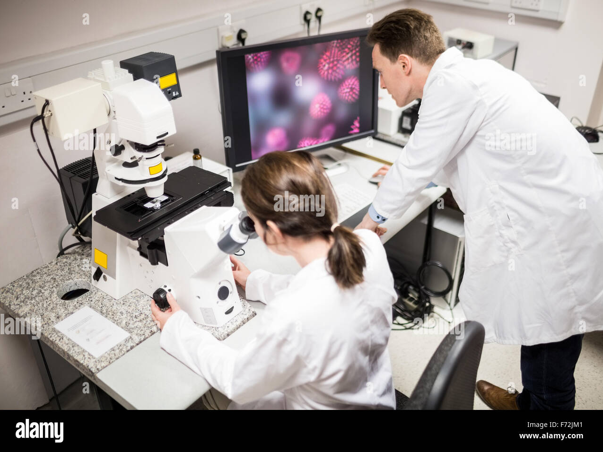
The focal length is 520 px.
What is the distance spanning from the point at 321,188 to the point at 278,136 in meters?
0.97

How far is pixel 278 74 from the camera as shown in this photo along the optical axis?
75.2 inches

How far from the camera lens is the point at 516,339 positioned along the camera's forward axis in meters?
1.62

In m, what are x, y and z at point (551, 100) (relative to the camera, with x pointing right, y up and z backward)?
(1.26, 0.63, -2.61)

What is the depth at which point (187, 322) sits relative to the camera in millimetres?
1331

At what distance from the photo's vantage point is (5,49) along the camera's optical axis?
4.90 ft

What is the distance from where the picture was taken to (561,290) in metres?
1.53

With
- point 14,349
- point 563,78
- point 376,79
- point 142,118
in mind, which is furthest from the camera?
point 563,78

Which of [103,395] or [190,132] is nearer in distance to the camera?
[103,395]

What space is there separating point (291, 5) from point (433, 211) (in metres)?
1.10

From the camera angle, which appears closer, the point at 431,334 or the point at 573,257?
the point at 573,257

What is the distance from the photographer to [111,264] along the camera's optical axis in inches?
58.3

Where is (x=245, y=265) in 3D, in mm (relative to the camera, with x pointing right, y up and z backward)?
(-183, -128, -1692)

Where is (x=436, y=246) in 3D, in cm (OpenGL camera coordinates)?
(62, -9, -238)

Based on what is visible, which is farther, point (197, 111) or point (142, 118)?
point (197, 111)

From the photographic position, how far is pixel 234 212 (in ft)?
4.26

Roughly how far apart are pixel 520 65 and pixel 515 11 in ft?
0.98

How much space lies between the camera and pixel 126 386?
1253 millimetres

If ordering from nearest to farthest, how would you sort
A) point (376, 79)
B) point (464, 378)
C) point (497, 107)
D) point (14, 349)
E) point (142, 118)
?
point (464, 378)
point (142, 118)
point (497, 107)
point (14, 349)
point (376, 79)

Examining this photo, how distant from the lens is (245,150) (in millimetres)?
1952

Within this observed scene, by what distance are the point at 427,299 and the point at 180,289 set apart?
1.44 metres

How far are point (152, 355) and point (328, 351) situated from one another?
537 millimetres

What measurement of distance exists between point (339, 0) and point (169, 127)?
1577 millimetres
